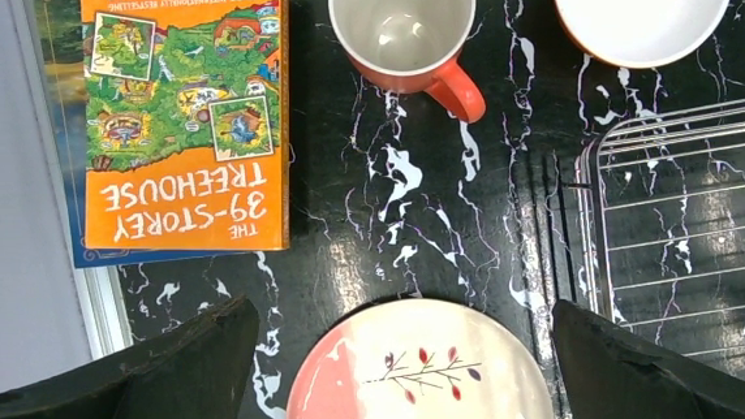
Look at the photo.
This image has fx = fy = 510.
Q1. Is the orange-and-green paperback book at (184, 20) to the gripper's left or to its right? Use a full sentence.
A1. With the gripper as reference, the orange-and-green paperback book at (184, 20) sits to the left.

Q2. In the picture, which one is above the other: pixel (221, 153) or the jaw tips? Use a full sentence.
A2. Pixel (221, 153) appears above the jaw tips in the picture.

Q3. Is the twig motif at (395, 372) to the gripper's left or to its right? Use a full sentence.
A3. With the gripper as reference, the twig motif at (395, 372) sits to the left.

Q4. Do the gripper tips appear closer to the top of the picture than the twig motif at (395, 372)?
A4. Yes.

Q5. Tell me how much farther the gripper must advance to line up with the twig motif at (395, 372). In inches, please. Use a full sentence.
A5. Measured along the approach axis, the fingertips are short of the twig motif at (395, 372) by 3.8 in.

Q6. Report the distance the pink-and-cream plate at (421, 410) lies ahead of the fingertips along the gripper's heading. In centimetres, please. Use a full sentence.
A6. In the pointing direction, the distance still to close between the jaws and the pink-and-cream plate at (421, 410) is 7.5 cm.

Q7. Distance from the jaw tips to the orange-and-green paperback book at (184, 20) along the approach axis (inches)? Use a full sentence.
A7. Only counting the approach direction, the orange-and-green paperback book at (184, 20) is forward of the fingertip plane by 9.4 in.

